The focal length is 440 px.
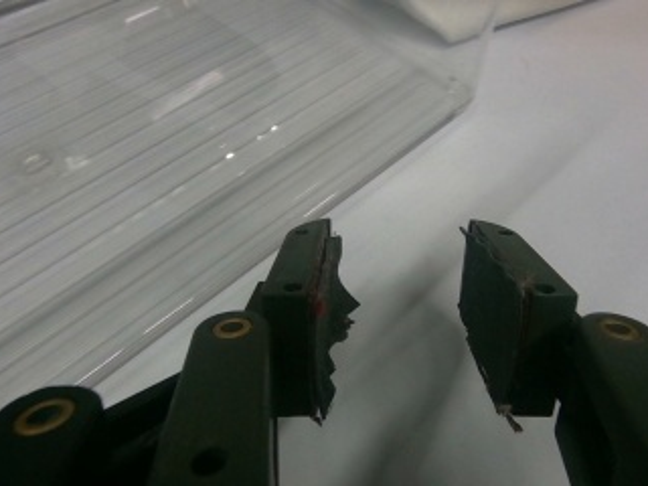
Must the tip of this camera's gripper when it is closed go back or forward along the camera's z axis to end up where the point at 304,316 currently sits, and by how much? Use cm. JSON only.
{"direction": "back", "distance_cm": 4.1}

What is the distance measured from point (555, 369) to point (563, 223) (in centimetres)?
6.9

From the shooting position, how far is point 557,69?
0.528 ft

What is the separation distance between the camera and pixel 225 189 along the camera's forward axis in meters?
0.142

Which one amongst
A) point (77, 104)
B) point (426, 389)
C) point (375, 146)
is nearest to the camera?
point (426, 389)

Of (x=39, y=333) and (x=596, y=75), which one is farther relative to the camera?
(x=596, y=75)

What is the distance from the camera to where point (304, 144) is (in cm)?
15.0

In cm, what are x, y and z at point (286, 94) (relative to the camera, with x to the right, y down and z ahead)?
(-1.3, -5.5, 16.4)

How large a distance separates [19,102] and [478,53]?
174 mm

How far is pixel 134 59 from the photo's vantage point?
18.0 cm

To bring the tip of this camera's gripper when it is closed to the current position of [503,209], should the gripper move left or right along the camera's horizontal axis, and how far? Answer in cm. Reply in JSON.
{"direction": "right", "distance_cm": 3.6}

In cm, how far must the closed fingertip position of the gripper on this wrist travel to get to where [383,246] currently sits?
1.5

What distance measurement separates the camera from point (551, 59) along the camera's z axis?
165 millimetres

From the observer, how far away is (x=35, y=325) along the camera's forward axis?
122 mm

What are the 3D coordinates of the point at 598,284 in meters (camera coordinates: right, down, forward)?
(0.075, 0.011, 0.114)

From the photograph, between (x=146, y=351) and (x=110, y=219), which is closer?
(x=146, y=351)

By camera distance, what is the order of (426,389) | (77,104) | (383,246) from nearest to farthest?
(426,389)
(383,246)
(77,104)

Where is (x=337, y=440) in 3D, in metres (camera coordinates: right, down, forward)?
(0.003, 0.045, 0.100)

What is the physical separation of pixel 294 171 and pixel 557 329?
0.096 meters

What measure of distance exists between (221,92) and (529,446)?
0.150m

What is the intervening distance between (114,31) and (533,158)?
0.579 ft

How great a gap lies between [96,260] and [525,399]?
118 millimetres

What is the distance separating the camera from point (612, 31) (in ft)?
0.559

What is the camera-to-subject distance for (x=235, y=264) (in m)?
0.127

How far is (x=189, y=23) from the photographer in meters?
0.192

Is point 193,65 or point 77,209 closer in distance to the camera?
point 77,209

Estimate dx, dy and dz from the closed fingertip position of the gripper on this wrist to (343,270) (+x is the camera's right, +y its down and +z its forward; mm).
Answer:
(-13, 0, 11)
